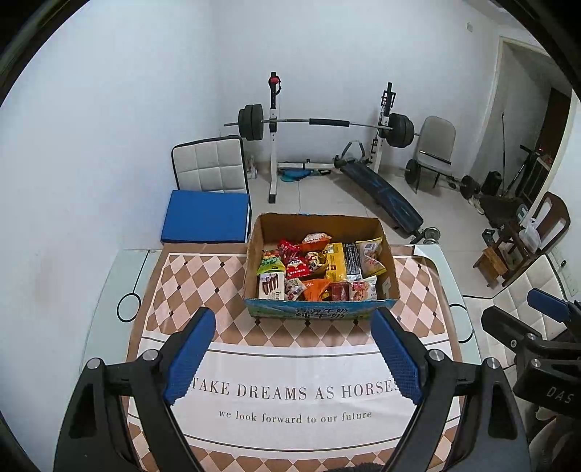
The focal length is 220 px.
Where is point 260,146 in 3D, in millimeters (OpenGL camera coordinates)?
(-323, 1032, -2127)

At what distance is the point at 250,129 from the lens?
154.9 cm

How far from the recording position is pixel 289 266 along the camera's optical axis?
575 millimetres

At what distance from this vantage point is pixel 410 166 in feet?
7.01

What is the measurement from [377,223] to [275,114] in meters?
1.49

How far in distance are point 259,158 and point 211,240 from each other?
1.53m

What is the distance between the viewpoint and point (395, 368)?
84 mm

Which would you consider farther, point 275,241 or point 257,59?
point 257,59

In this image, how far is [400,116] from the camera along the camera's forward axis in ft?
4.94

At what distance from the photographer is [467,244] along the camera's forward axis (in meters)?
1.65

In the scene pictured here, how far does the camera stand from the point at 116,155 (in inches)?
22.20

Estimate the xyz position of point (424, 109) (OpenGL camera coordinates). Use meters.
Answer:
(1.353, 1.406, -1.663)

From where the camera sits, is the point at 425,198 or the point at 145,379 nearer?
the point at 145,379

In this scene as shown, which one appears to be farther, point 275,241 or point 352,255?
point 275,241

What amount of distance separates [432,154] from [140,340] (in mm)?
2673

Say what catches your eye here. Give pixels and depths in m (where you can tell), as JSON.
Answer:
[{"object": "glass table", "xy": [105, 291]}, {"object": "cardboard box", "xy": [320, 223], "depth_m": 0.602}, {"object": "checked cloth", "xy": [189, 283], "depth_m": 0.574}, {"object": "barbell rack", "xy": [323, 123], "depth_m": 1.624}, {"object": "blue cushion", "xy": [207, 214], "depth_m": 1.047}]

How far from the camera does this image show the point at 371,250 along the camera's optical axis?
1.771ft

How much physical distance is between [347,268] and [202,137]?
4.612 feet
